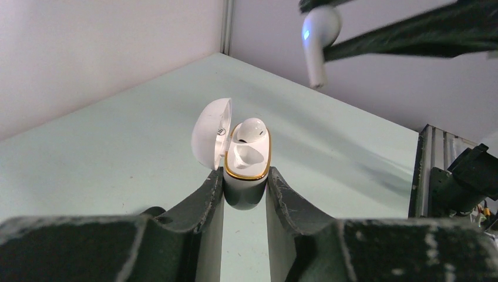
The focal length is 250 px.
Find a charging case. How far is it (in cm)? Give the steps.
Position in the image: (215, 143)
Edges: (205, 107), (264, 188)
Size in the image = √((264 − 205)² + (188 − 107)²) = 100 px
Actual size ≈ 5.0 cm
Depth = focal length × actual size / size in the image = 250 × 5.0 / 100 = 12.5 cm
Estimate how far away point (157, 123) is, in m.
0.57
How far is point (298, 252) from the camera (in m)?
0.05
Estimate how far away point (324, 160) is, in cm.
56.1
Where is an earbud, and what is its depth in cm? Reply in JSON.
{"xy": [251, 132], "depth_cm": 13.6}
